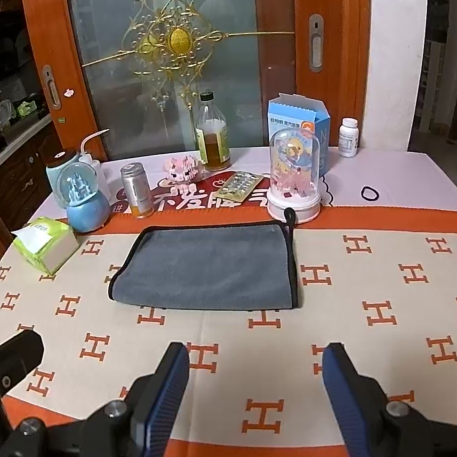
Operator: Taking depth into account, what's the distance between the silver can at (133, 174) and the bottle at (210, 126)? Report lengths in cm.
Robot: 22.3 centimeters
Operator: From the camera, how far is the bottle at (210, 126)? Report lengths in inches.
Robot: 25.8 inches
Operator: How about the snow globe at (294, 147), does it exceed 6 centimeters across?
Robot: yes
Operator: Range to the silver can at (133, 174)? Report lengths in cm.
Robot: 55.7 centimeters
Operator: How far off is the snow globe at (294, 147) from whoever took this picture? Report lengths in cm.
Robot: 48.6 centimeters
